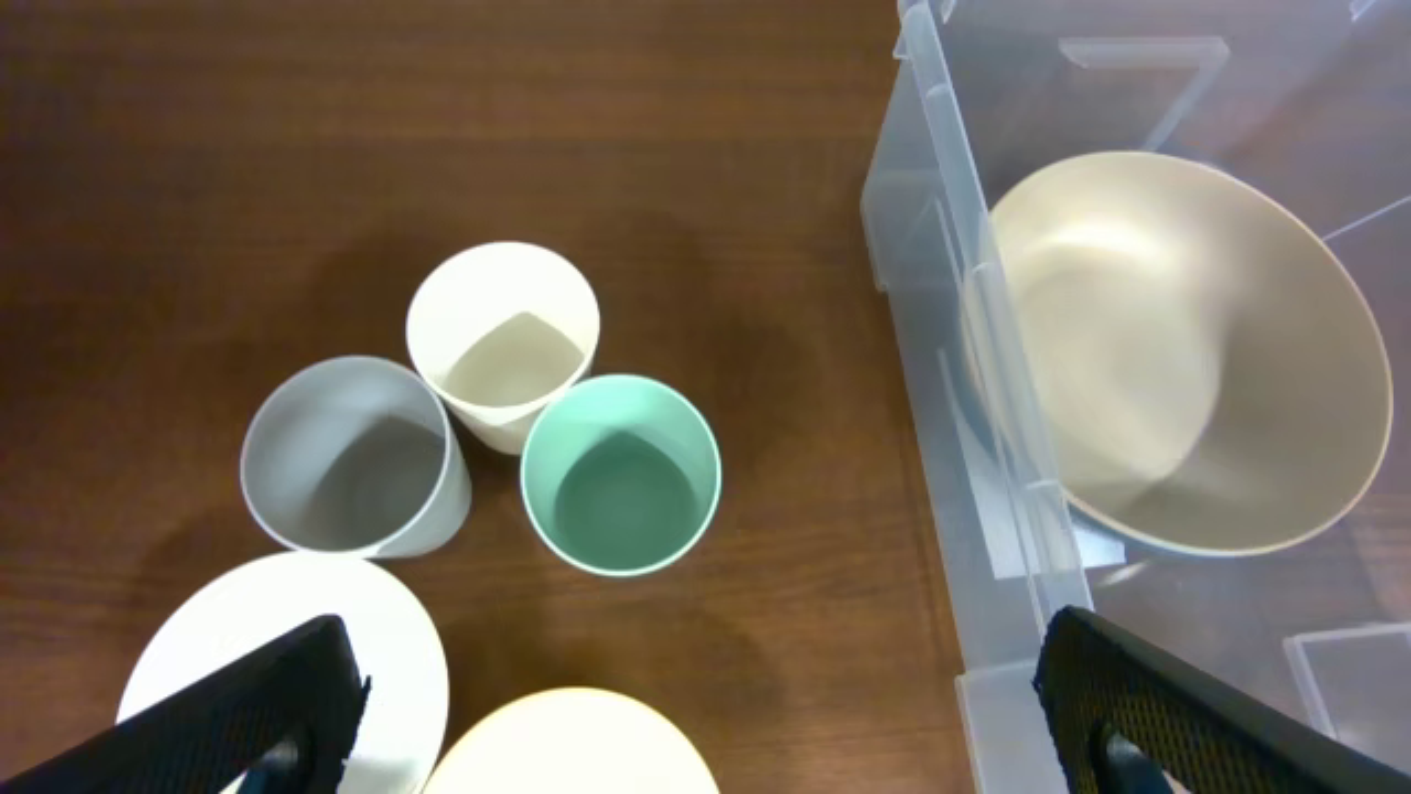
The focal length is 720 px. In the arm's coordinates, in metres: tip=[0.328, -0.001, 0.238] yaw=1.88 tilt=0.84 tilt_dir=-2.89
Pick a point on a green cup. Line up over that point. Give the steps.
Green cup: at (620, 464)
Going straight down, the gripper lands at: (666, 674)
Gap right in the picture ≈ -0.025 m
Gap up in the picture ≈ 0.096 m
Picture right, in the arm's axes = (cos(yaw), sin(yaw)) = (cos(1.88), sin(1.88)) = (-0.304, 0.953)
Picture up, in the arm's axes = (-sin(yaw), cos(yaw)) = (-0.953, -0.304)
Move = gap right × picture right + gap up × picture up = -0.025 × (-0.304, 0.953) + 0.096 × (-0.953, -0.304) = (-0.084, -0.053) m
Goal = tip + move = (0.328, -0.001) + (-0.084, -0.053) = (0.244, -0.054) m
Length of the move = √((-0.084)² + (-0.053)²) = 0.099 m
Lined up to begin with (within 0.02 m)? 0.099 ≥ 0.02, so no
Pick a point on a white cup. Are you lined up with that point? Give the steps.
White cup: at (501, 316)
Going straight down, the gripper lands at: (666, 674)
Gap right in the picture ≈ -0.083 m
Gap up in the picture ≈ 0.157 m
Picture right, in the arm's axes = (cos(yaw), sin(yaw)) = (cos(1.88), sin(1.88)) = (-0.304, 0.953)
Picture up, in the arm's axes = (-sin(yaw), cos(yaw)) = (-0.953, -0.304)
Move = gap right × picture right + gap up × picture up = -0.083 × (-0.304, 0.953) + 0.157 × (-0.953, -0.304) = (-0.124, -0.127) m
Goal = tip + move = (0.328, -0.001) + (-0.124, -0.127) = (0.204, -0.128) m
Length of the move = √((-0.124)² + (-0.127)²) = 0.177 m
Lined up (within 0.02 m)? 0.177 ≥ 0.02, so no
